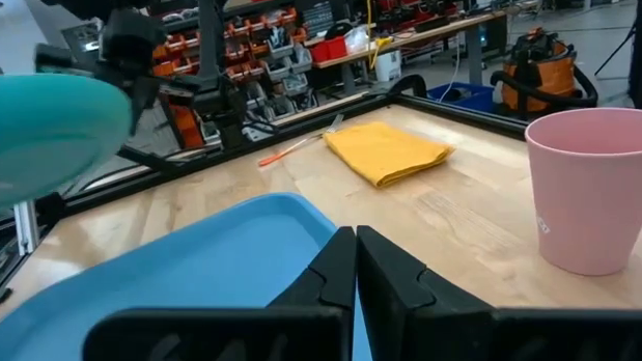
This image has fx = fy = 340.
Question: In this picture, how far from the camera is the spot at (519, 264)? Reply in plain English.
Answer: 27.6 cm, roughly.

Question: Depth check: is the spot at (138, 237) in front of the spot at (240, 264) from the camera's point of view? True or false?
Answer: False.

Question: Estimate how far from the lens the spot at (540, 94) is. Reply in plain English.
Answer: Maybe 227.2 cm.

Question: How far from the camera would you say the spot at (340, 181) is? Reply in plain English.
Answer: 49.1 cm, roughly.

